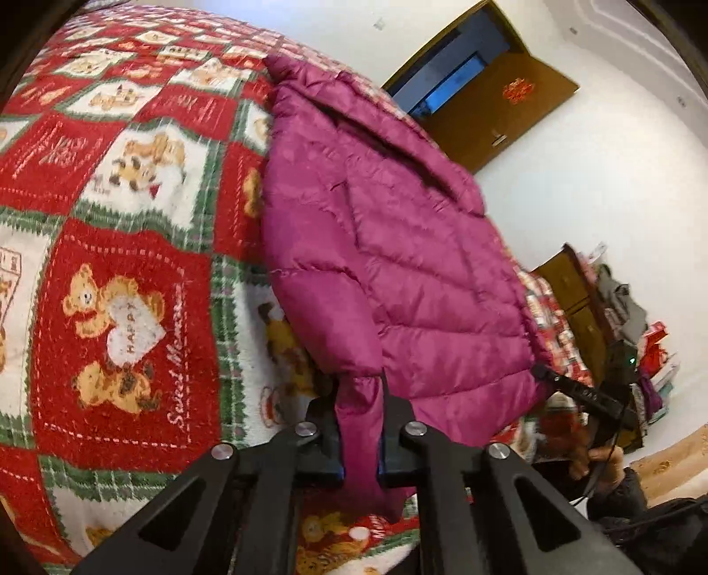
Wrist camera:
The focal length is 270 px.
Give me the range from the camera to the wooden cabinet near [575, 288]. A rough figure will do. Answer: It's roughly 106 cm from the lens.
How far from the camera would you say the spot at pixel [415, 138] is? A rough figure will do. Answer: Estimated at 34 cm.
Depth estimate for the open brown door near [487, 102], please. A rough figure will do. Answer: 188 cm.
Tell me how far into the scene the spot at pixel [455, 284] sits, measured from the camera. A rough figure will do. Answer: 24 cm or so.
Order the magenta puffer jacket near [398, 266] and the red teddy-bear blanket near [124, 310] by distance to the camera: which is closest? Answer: Pretty sure it's the red teddy-bear blanket.
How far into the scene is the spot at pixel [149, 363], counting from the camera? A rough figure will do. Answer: Looks like 8 cm.
